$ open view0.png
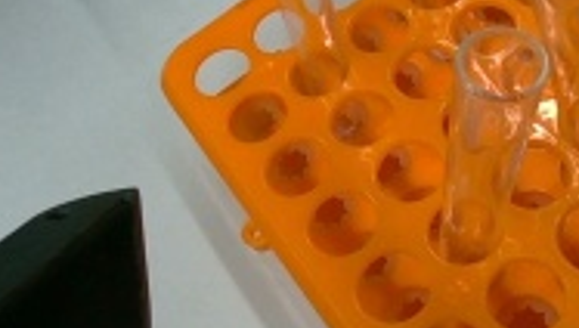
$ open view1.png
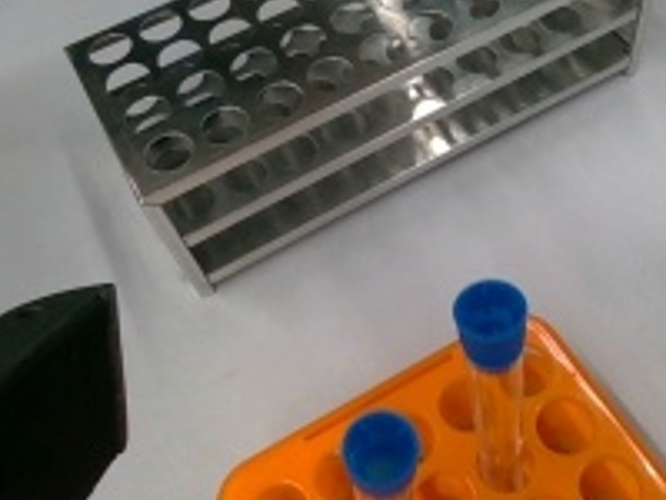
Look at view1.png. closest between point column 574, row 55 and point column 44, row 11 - Point column 574, row 55
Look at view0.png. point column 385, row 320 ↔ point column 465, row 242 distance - 0.03 m
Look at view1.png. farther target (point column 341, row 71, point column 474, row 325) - Point column 341, row 71
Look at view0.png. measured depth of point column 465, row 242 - 0.16 m
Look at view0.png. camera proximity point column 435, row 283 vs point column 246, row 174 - Point column 435, row 283
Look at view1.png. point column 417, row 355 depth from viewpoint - 0.30 m
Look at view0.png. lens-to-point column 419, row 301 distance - 0.16 m
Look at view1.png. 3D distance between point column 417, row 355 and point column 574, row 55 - 0.17 m
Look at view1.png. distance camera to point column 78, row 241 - 0.36 m
